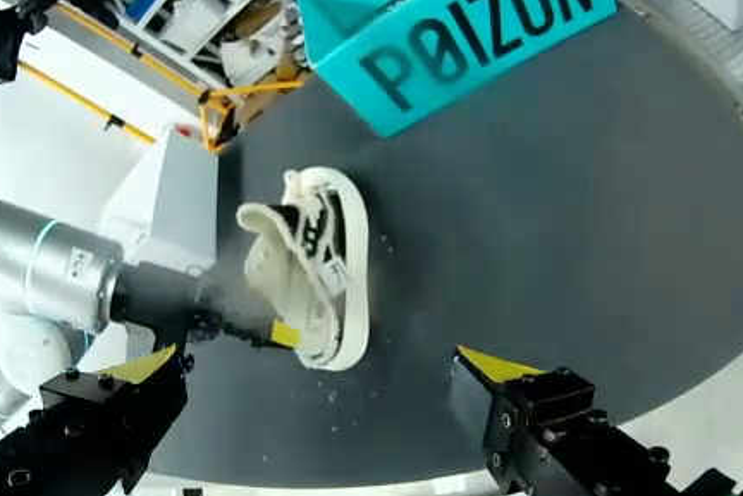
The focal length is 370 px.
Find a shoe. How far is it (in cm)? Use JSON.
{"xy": [308, 257], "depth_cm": 37.1}
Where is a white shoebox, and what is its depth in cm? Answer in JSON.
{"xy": [159, 214], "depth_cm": 58.7}
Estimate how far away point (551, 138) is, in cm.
32.3
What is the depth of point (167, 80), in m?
2.248
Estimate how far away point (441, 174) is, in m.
0.404
